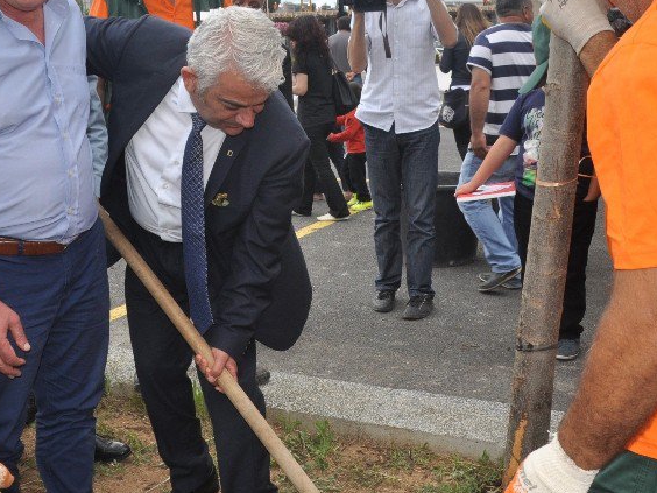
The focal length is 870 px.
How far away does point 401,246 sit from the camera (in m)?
5.59

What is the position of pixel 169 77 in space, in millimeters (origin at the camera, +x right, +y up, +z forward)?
(-531, 563, 2887)

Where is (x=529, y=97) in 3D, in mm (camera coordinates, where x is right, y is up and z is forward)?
(1128, 838, 4904)

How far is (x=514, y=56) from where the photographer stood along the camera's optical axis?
17.4 ft

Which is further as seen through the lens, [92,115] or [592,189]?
[592,189]

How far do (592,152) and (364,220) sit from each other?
6625 mm

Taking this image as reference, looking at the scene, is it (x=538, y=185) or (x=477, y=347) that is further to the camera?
(x=477, y=347)

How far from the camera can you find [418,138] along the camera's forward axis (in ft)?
17.6

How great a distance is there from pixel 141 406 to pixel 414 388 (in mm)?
1369

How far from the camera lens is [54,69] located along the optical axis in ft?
8.89

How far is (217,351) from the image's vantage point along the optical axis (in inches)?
114

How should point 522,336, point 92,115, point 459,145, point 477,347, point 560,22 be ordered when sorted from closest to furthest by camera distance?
point 560,22
point 522,336
point 92,115
point 477,347
point 459,145

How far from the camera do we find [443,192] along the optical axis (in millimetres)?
6347

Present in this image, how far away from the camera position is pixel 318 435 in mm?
3822

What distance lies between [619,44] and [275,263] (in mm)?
1690

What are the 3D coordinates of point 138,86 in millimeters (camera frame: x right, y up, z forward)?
(-648, 543, 2942)

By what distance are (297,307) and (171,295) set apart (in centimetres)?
47

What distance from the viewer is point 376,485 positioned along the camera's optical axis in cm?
352

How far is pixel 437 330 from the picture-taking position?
5.19 meters

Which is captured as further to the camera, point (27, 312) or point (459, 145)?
point (459, 145)

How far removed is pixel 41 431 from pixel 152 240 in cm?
77

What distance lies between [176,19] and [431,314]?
2.40 metres

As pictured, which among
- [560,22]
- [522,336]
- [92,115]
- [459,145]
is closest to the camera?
[560,22]
